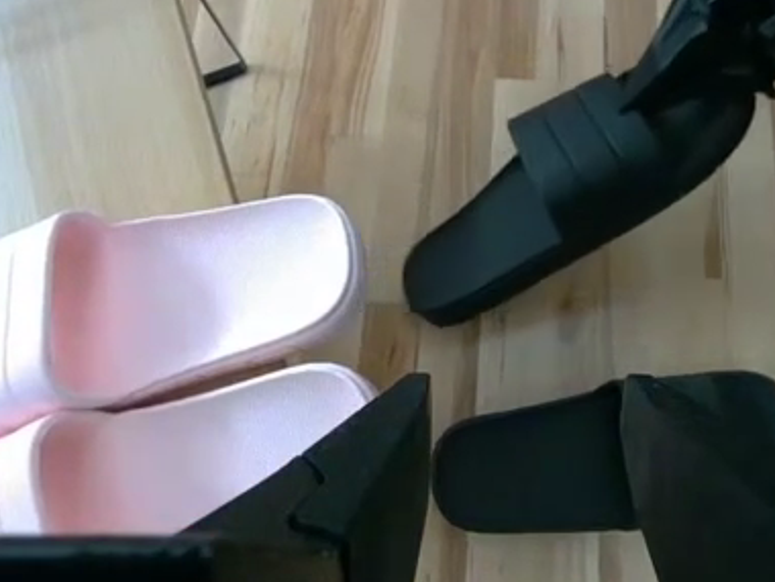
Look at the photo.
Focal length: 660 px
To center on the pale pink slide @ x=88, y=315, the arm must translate left.
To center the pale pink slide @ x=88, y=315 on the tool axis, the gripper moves 20.4 centimetres left and 6.5 centimetres down.
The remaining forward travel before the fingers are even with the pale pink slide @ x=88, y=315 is 20.3 centimetres.
